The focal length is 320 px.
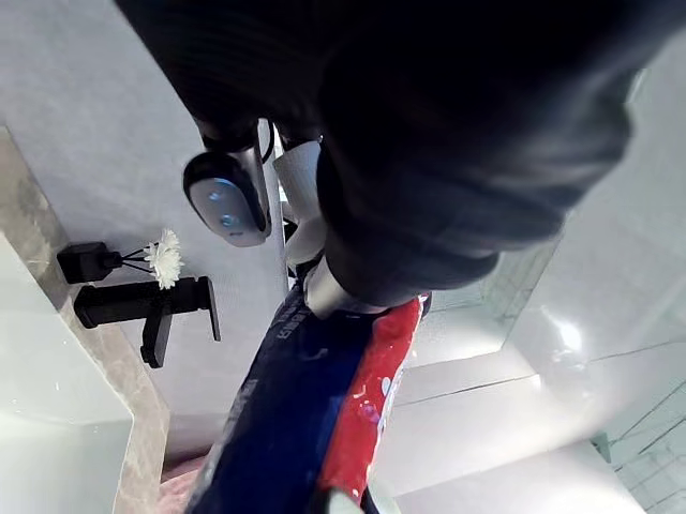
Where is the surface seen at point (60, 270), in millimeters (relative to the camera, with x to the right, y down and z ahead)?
(-382, 0, 422)

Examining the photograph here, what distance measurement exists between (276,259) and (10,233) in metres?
0.321

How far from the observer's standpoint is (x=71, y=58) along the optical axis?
327mm

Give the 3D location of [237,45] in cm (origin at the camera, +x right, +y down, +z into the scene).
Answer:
(-2.2, -4.3, 6.2)

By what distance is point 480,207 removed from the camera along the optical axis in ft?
0.197

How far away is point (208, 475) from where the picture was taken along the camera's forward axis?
88 mm

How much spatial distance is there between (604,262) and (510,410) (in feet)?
2.192

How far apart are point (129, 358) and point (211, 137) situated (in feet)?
2.078

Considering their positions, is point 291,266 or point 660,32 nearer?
point 660,32

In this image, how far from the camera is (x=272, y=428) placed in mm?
87

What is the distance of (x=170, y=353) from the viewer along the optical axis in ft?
2.062

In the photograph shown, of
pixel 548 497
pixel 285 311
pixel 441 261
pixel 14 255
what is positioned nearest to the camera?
pixel 441 261

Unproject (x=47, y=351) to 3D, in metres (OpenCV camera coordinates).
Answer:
(-0.396, 0.106, 0.418)

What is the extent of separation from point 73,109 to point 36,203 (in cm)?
12.6

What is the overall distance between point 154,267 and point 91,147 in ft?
0.518

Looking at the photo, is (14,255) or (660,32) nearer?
(660,32)

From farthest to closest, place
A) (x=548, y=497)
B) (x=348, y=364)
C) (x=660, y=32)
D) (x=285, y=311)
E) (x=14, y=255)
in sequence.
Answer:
(x=548, y=497)
(x=14, y=255)
(x=285, y=311)
(x=348, y=364)
(x=660, y=32)

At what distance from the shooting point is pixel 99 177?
0.404 m

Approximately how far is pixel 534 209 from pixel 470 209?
1.3cm

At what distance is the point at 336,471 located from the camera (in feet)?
0.265

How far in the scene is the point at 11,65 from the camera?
0.315 m

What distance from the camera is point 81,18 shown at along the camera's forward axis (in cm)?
31.1

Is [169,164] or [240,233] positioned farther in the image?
[169,164]
